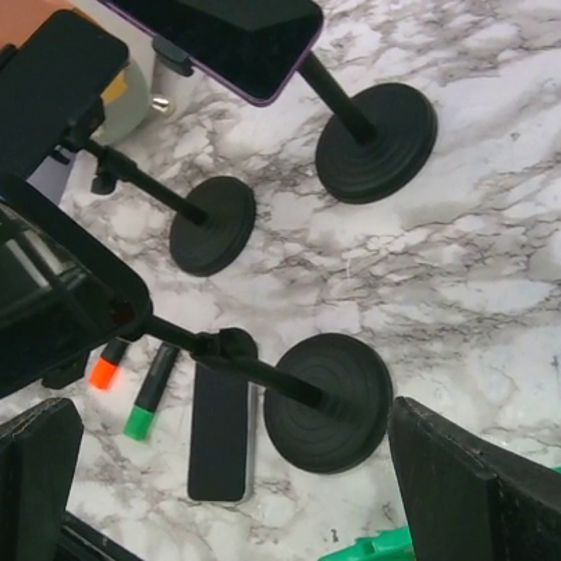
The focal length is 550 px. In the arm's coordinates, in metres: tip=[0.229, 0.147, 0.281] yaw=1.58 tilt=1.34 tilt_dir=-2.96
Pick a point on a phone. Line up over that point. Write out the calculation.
Phone: pixel (224, 400)
Going straight down, the gripper lands at: (501, 502)
Offset right in the picture ≈ -0.217 m
Offset up in the picture ≈ 0.108 m
Picture right, in the arm's axes = (cos(yaw), sin(yaw)) = (cos(1.58), sin(1.58)) = (-0.009, 1.000)
Picture up, in the arm's axes = (-sin(yaw), cos(yaw)) = (-1.000, -0.009)
Move = offset right × picture right + offset up × picture up = -0.217 × (-0.009, 1.000) + 0.108 × (-1.000, -0.009) = (-0.106, -0.218) m
New position = tip + move = (0.229, 0.147) + (-0.106, -0.218) = (0.123, -0.071) m
Distance to move = √((-0.106)² + (-0.218)²) = 0.242 m
Lined up already (within 0.02 m)? 0.242 ≥ 0.02, so no
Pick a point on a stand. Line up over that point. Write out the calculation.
Stand: pixel (379, 138)
Going straight down, the gripper lands at: (501, 502)
Offset right in the picture ≈ -0.035 m
Offset up in the picture ≈ 0.300 m
Picture right, in the arm's axes = (cos(yaw), sin(yaw)) = (cos(1.58), sin(1.58)) = (-0.009, 1.000)
Picture up, in the arm's axes = (-sin(yaw), cos(yaw)) = (-1.000, -0.009)
Move = offset right × picture right + offset up × picture up = -0.035 × (-0.009, 1.000) + 0.300 × (-1.000, -0.009) = (-0.300, -0.038) m
New position = tip + move = (0.229, 0.147) + (-0.300, -0.038) = (-0.071, 0.109) m
Distance to move = √((-0.300)² + (-0.038)²) = 0.302 m
Lined up already (within 0.02 m)? 0.302 ≥ 0.02, so no
